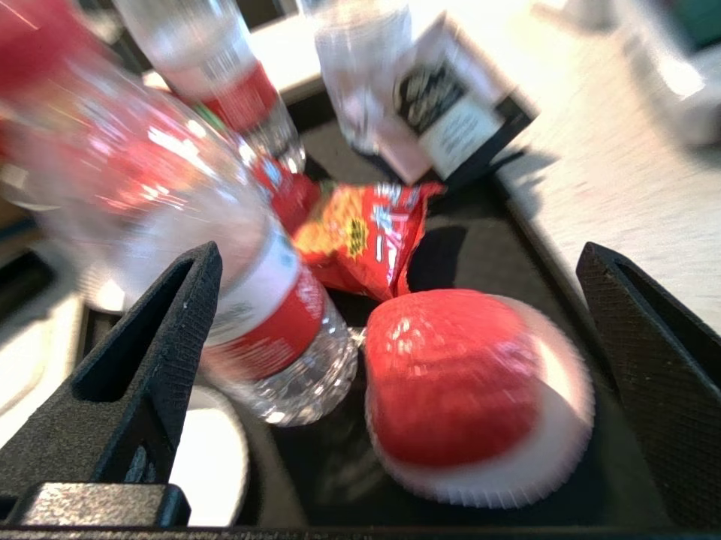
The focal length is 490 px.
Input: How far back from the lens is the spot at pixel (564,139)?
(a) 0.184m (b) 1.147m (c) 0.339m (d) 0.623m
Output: c
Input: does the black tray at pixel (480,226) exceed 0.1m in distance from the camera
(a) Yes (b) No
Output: a
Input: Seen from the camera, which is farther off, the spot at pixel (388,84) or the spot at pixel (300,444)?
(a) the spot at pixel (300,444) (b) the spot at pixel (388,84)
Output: b
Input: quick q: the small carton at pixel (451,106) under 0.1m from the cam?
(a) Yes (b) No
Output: b
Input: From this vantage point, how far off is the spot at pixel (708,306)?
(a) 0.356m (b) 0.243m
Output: b
